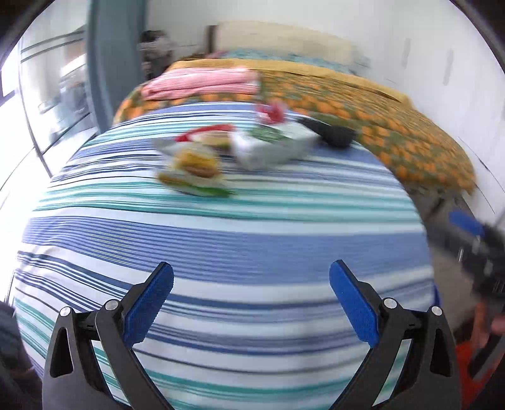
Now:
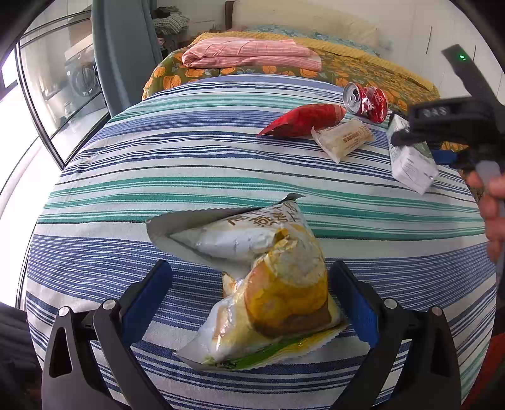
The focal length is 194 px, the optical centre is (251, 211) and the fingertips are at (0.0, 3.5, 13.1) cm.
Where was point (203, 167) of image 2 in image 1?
[124, 177]
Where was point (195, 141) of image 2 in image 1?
[128, 161]
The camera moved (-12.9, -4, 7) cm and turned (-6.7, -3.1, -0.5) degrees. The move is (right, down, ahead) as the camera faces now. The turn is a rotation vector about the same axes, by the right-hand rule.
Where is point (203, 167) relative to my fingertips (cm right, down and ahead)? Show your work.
In image 1: (124, 177)
Lens distortion: too large to triangulate
Estimated depth ≈ 16.5 cm
Right of the camera ≈ -4.3 cm
Down from the camera ≈ -3.9 cm
From the fingertips = (right, down, depth) - fingertips = (-4.3, -3.9, 16.5) - (0.0, 3.5, 13.1) = (-4.3, -7.4, 3.4) cm
Between the fingers? no
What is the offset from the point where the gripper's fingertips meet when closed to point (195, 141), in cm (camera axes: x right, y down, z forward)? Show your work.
In image 1: (128, 161)
Lens distortion: too large to triangulate
Estimated depth ≈ 18.9 cm
Right of the camera ≈ -5.9 cm
Down from the camera ≈ -7.4 cm
From the fingertips = (right, down, depth) - fingertips = (-5.9, -7.4, 18.9) - (0.0, 3.5, 13.1) = (-5.9, -10.9, 5.8) cm
Between the fingers? no
